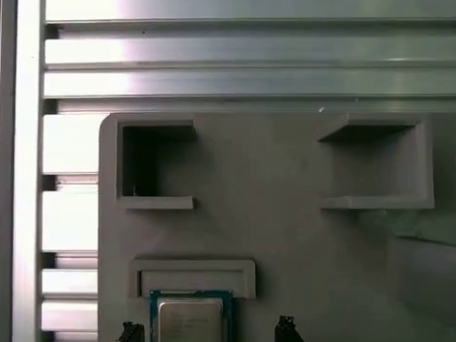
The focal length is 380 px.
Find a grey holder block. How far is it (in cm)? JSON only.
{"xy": [380, 152], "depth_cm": 17.7}
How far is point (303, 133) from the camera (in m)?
0.188
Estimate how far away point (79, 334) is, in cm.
19.5
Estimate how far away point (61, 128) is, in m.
0.199
